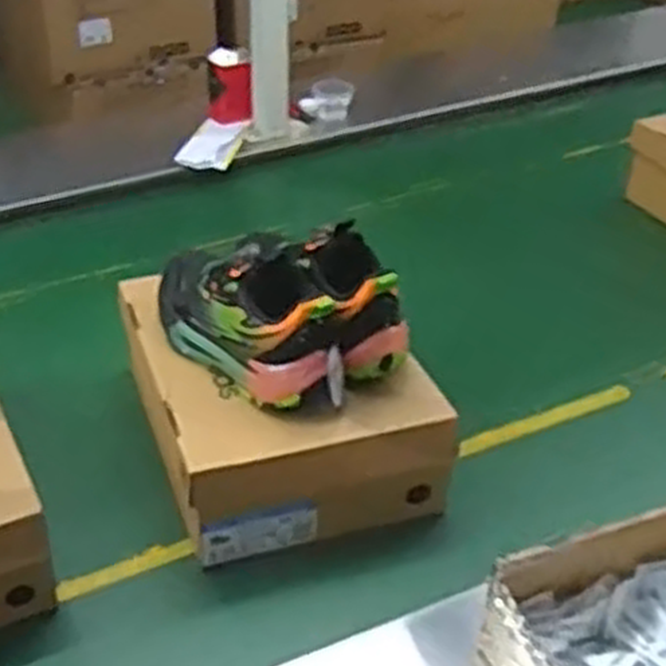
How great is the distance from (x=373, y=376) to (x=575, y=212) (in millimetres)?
656

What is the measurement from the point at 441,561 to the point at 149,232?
720mm

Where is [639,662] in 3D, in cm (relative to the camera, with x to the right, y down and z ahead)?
(21.3, 23.1, 77.5)

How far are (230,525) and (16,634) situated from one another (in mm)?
197

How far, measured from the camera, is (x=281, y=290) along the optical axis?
2.770ft

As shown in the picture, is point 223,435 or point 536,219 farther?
point 536,219

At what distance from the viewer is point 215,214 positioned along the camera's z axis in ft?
4.695

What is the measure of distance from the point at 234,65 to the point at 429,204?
373 mm

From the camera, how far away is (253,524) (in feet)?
2.846

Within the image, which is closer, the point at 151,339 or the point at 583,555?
the point at 583,555

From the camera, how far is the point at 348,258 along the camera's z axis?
0.877 meters

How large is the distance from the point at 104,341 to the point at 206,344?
1.088ft

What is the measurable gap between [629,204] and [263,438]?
31.52 inches

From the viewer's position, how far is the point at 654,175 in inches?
54.87

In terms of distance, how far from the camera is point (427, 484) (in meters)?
0.915

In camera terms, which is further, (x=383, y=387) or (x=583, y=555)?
(x=383, y=387)

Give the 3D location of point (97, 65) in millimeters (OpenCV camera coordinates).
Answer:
(-654, -747, 2635)

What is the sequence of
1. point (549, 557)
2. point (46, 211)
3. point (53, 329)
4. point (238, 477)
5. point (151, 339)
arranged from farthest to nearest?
1. point (46, 211)
2. point (53, 329)
3. point (151, 339)
4. point (238, 477)
5. point (549, 557)

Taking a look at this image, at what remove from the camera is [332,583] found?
0.877 metres

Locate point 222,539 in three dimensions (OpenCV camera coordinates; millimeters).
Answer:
(-97, 176, 866)

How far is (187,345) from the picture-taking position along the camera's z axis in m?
0.915

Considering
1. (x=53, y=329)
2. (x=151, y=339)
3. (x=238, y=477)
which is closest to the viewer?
(x=238, y=477)

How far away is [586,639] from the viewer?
2.586ft
